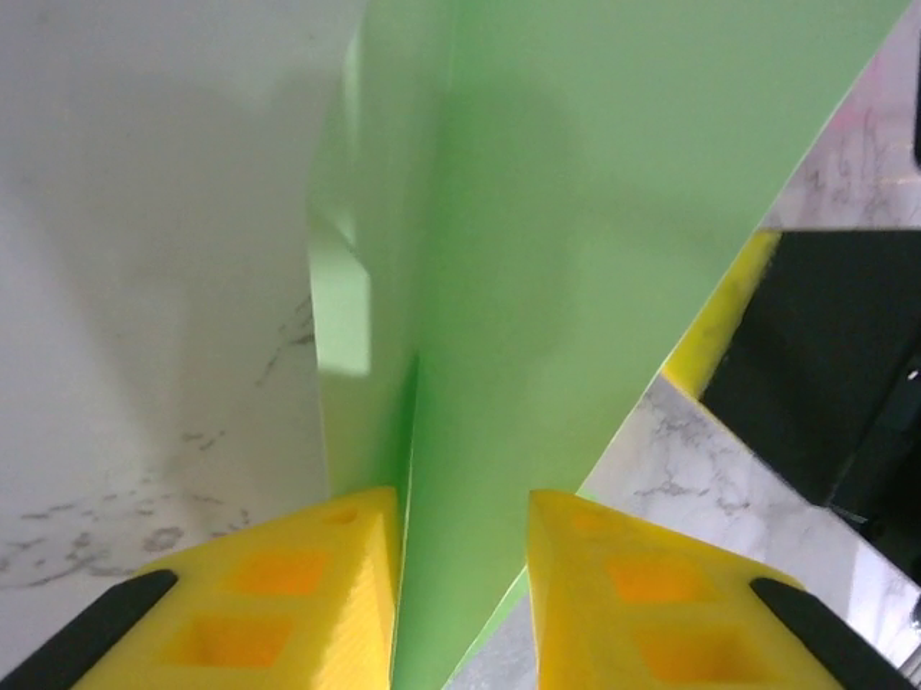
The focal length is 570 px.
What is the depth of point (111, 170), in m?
0.077
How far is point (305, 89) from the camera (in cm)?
9.1
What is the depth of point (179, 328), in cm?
8.6
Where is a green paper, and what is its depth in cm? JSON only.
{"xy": [544, 173], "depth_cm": 10.9}
